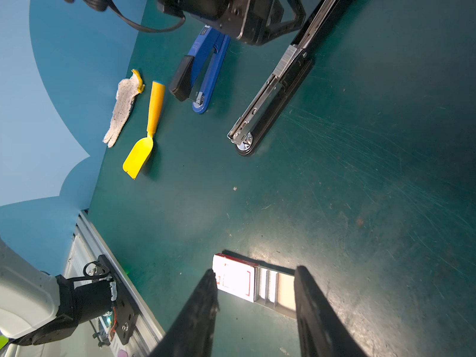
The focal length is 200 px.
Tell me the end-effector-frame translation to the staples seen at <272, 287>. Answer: Right: 2.7 cm / down: 14.6 cm / forward: 9.1 cm
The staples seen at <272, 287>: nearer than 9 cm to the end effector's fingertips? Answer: No
